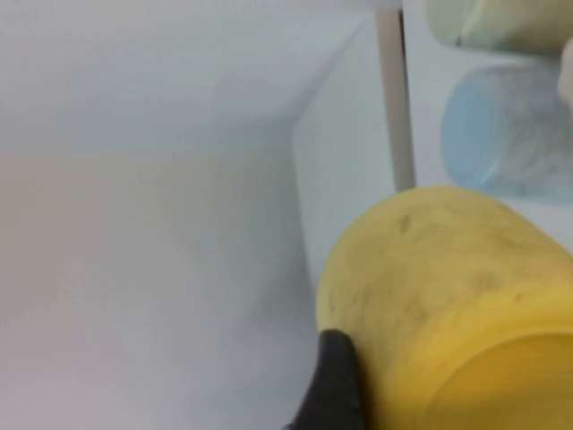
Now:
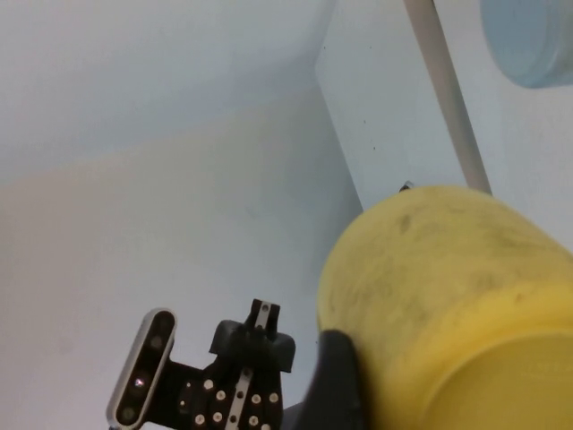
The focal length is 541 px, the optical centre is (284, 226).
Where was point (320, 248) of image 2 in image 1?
[258, 298]
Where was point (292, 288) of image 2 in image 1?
[221, 332]
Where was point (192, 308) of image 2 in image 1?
[117, 330]
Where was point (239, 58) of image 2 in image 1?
[225, 102]
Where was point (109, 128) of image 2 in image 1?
[82, 135]
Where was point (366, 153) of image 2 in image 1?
[322, 218]
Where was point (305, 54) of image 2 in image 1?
[287, 114]
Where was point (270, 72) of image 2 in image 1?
[251, 122]
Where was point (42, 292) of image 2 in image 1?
out of view
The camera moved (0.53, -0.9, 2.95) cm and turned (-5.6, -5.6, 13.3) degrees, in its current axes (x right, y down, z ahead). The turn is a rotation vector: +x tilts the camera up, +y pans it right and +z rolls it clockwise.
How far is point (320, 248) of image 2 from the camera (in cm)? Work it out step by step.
Match in image 1: (258, 298)
Lens distortion: small
Without the rotation = (258, 298) rotated by (5.6, 5.6, -13.3) degrees = (322, 243)
Disparity in y = 243 - 248 = -5 px, too small to triangulate
Estimated depth ~ 120.3 cm
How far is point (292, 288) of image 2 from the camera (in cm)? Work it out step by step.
Match in image 1: (221, 332)
Lens distortion: small
Without the rotation = (221, 332) rotated by (5.6, 5.6, -13.3) degrees = (294, 283)
Disparity in y = 283 - 288 = -5 px, too small to triangulate
Estimated depth ~ 118.5 cm
